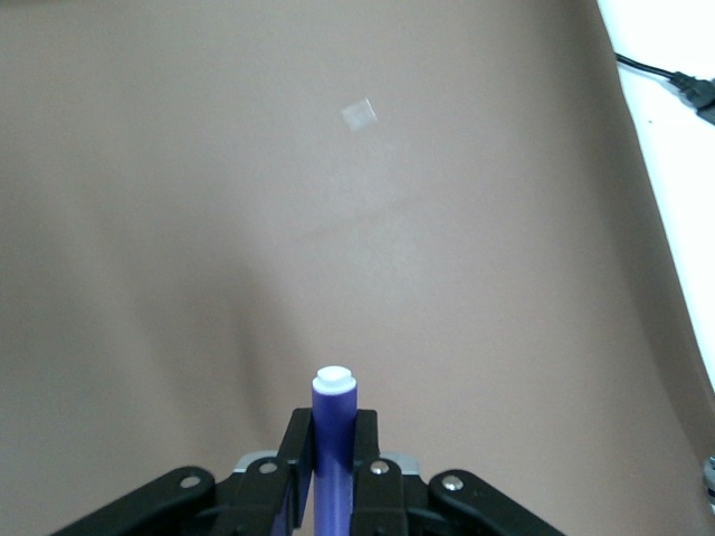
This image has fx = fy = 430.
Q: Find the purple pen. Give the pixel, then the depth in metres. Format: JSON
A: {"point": [333, 430], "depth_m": 0.144}
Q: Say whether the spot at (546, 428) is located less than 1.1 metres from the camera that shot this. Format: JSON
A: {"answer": true}
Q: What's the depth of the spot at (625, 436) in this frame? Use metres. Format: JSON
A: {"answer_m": 0.476}
